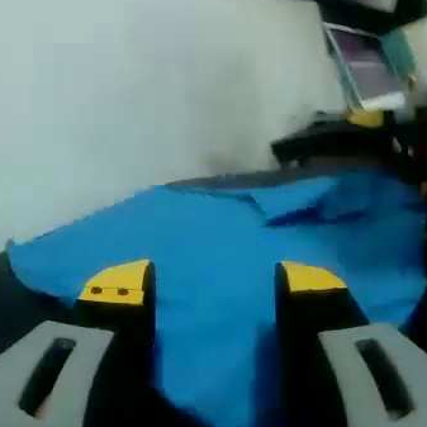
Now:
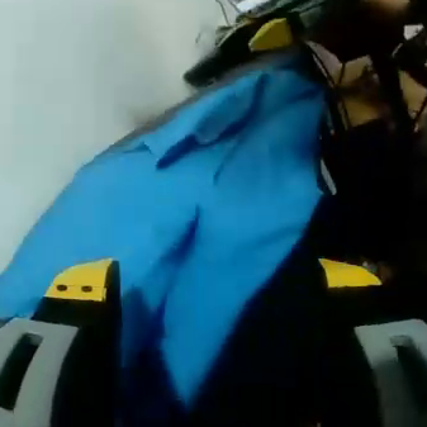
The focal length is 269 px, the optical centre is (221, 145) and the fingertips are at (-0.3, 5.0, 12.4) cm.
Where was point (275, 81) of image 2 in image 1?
[388, 186]
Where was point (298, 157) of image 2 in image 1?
[402, 263]
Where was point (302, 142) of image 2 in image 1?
[406, 249]
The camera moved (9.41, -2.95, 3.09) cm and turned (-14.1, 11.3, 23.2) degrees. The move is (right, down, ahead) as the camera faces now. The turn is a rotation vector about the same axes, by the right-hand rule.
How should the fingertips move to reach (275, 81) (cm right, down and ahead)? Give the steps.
In image 1: (388, 186)
Lens distortion: too large to triangulate
Estimated depth ≈ 29.9 cm
Right of the camera ≈ 6.2 cm
Down from the camera ≈ -7.3 cm
From the fingertips = (right, down, depth) - fingertips = (6.2, -7.3, 29.9) - (-0.3, 5.0, 12.4) = (6.5, -12.3, 17.5) cm
Between the fingers? no
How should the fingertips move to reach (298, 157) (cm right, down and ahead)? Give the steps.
In image 1: (402, 263)
Lens distortion: too large to triangulate
Estimated depth ≈ 18.2 cm
Right of the camera = (x - centre x) * depth / focal length = (298 - 221) * 18.2 / 269 = 5.2 cm
Down from the camera = (y - centre y) * depth / focal length = (157 - 145) * 18.2 / 269 = 0.8 cm
From the fingertips = (right, down, depth) - fingertips = (5.2, 0.8, 18.2) - (-0.3, 5.0, 12.4) = (5.5, -4.2, 5.8) cm
Between the fingers? no
